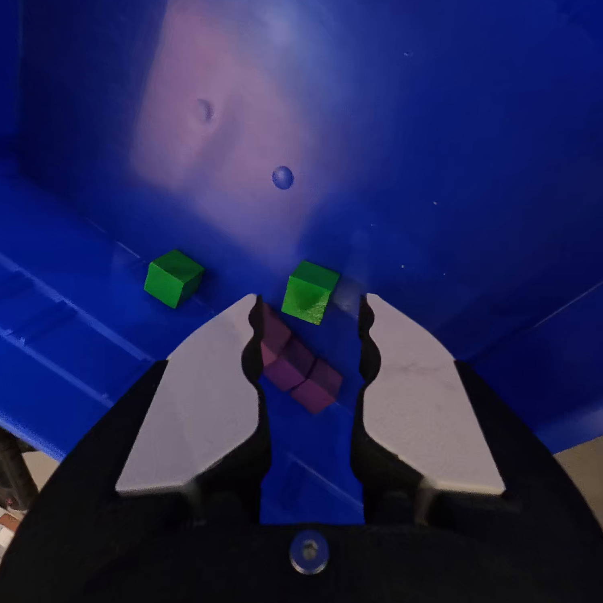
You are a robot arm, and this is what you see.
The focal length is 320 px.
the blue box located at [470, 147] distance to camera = 12.3 centimetres
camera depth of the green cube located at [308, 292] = 14.9 centimetres
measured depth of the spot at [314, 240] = 15.9 centimetres
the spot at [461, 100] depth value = 11.8 centimetres
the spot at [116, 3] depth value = 14.0 centimetres
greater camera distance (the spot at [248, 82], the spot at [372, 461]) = The spot at [248, 82]
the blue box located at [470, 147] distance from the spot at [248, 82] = 9.0 centimetres
